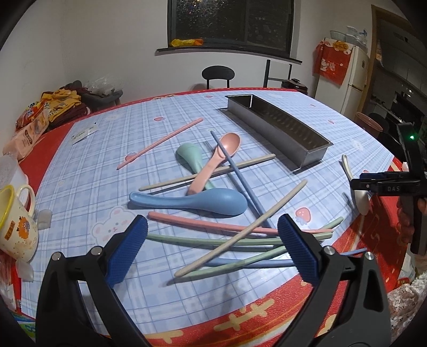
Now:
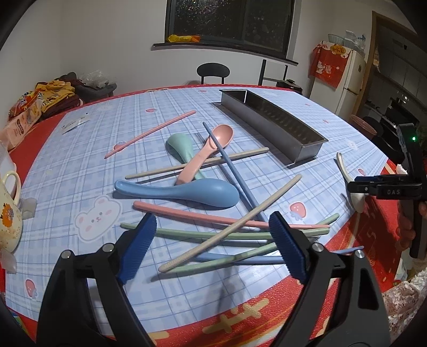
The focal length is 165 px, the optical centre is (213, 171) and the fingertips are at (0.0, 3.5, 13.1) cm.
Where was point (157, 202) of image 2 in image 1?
[170, 211]
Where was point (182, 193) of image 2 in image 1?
[193, 202]
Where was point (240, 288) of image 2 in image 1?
[248, 289]
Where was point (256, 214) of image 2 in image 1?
[263, 220]
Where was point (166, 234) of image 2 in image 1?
[180, 241]
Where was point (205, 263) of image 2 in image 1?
[216, 268]
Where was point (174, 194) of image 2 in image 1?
[186, 203]
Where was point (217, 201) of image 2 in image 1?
[226, 209]
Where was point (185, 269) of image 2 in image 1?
[198, 274]
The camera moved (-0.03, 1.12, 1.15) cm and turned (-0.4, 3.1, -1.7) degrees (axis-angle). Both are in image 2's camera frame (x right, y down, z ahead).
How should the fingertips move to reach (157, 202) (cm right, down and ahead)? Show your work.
Match in image 1: (170, 211)
Lens distortion: small
Without the rotation = (170, 211) rotated by (0.4, -3.1, 1.7) degrees = (159, 209)
Parallax in y = 209 - 202 = 7 px, too small to triangulate
Estimated depth: about 17.8 cm
Right of the camera: about -6.4 cm
Down from the camera: about 3.5 cm
From the fingertips = (right, down, depth) - fingertips = (-6.4, 3.5, 17.8) - (0.0, 3.5, 13.1) = (-6.4, 0.0, 4.7) cm
Between the fingers? no
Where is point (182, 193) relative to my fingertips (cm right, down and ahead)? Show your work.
Match in image 1: (193, 202)
Lens distortion: small
Without the rotation = (193, 202) rotated by (0.4, -3.1, 1.7) degrees = (183, 200)
Parallax in y = 200 - 193 = 7 px, too small to triangulate
Estimated depth: about 17.7 cm
Right of the camera = (x - centre x) * depth / focal length = (182 - 213) * 17.7 / 165 = -3.3 cm
Down from the camera = (y - centre y) * depth / focal length = (193 - 171) * 17.7 / 165 = 2.4 cm
From the fingertips = (right, down, depth) - fingertips = (-3.3, 2.4, 17.7) - (0.0, 3.5, 13.1) = (-3.3, -1.1, 4.6) cm
Between the fingers? no
